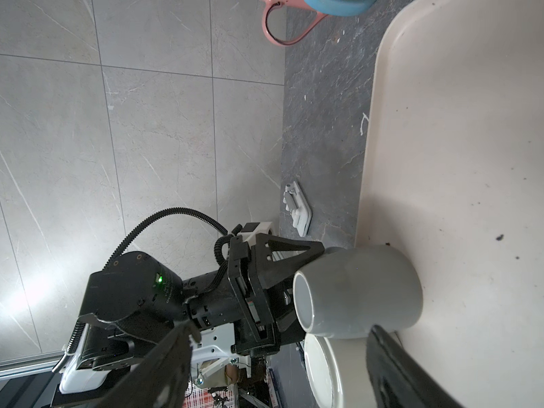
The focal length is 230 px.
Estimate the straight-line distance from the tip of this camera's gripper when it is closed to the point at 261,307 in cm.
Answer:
15.0

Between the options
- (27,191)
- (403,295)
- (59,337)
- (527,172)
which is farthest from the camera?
(59,337)

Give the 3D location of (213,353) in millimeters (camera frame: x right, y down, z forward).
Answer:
(-103, 247, 407)

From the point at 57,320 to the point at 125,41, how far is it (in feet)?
2.38

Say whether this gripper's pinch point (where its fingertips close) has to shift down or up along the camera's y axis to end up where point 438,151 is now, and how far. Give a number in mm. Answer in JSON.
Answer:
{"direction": "up", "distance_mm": 91}

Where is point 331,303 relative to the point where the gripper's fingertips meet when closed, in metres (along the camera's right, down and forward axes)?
(0.050, 0.029, 0.101)

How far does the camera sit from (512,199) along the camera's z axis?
13.8 centimetres

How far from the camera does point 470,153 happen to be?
160mm

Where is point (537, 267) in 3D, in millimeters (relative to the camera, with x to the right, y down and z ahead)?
(154, 34, 128)

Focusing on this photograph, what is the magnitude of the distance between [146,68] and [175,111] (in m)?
0.11

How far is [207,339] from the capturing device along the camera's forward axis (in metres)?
0.40

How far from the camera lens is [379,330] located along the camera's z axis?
0.08 metres

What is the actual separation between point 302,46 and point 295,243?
1.268 ft

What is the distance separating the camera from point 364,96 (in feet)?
0.91

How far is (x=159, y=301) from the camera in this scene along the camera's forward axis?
8.09 inches

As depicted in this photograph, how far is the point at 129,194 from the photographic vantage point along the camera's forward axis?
63.0cm

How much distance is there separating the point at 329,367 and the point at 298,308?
2.20 inches

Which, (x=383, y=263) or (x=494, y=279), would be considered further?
(x=383, y=263)

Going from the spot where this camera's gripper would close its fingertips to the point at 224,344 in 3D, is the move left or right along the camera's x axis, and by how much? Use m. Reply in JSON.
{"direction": "left", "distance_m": 0.084}

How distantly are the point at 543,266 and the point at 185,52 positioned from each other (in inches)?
27.80

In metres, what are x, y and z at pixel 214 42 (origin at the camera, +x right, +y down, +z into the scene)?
(-0.146, -0.389, 0.593)

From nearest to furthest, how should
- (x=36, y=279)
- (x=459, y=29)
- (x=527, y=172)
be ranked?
(x=527, y=172) → (x=459, y=29) → (x=36, y=279)

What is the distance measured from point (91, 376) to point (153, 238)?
470mm

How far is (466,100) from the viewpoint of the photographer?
16.1cm

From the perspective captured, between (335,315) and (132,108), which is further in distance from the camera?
(132,108)

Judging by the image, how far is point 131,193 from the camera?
631 mm
